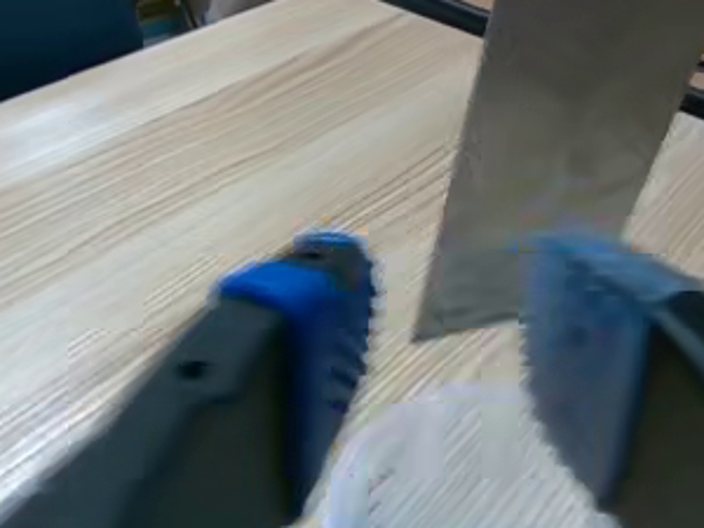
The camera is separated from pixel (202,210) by 45.9 cm.
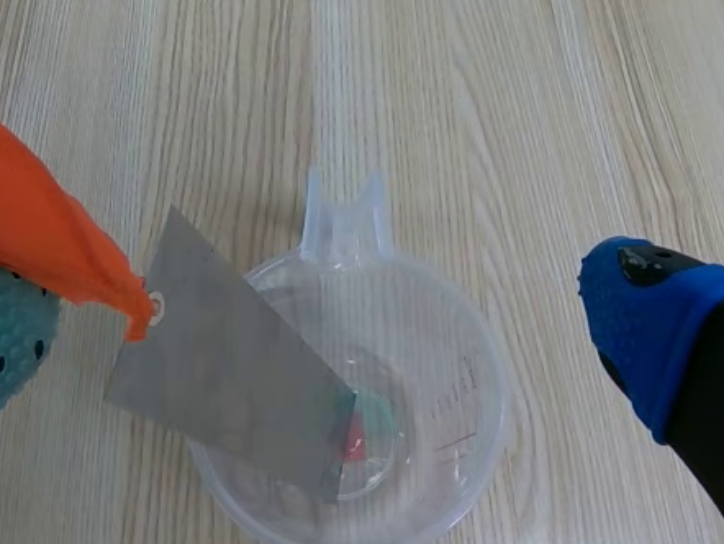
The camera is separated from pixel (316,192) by 30.7 cm.
